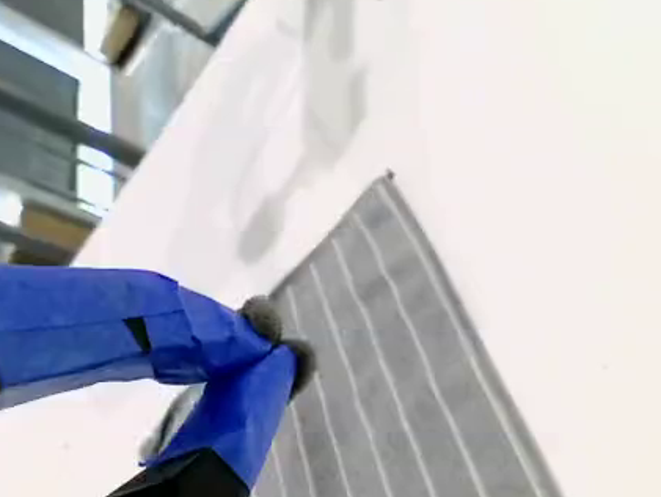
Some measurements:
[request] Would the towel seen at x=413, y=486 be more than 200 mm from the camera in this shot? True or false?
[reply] true
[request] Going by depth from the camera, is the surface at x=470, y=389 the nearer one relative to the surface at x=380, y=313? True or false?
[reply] true
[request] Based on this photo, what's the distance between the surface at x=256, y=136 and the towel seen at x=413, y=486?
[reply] ~299 mm
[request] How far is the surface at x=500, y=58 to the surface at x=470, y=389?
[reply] ~170 mm
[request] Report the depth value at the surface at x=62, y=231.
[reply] ~1503 mm
